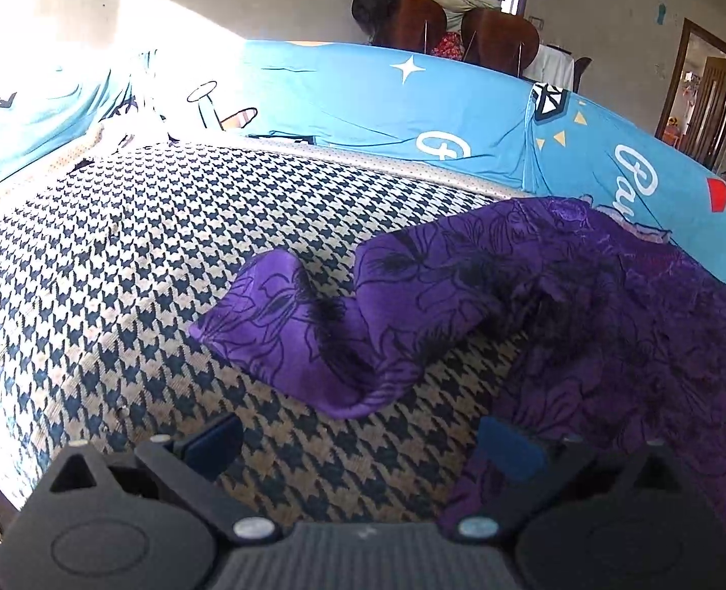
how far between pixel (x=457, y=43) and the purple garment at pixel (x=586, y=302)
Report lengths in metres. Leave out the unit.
1.695
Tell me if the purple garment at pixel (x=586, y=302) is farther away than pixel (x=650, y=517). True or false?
True
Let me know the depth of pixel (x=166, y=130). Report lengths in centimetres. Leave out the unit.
54.8
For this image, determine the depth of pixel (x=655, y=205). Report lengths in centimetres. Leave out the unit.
43.5
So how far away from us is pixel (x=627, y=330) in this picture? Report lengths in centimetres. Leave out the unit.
29.8
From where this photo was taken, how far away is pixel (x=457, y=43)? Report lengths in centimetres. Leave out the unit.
147.3
